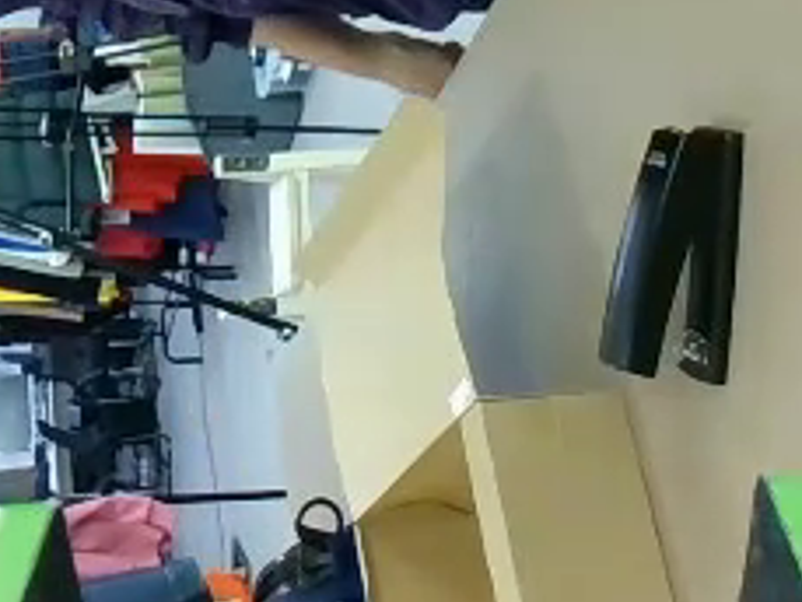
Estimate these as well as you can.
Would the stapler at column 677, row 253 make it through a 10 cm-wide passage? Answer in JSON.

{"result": true}

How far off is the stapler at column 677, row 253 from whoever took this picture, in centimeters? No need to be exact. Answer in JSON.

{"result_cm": 56}

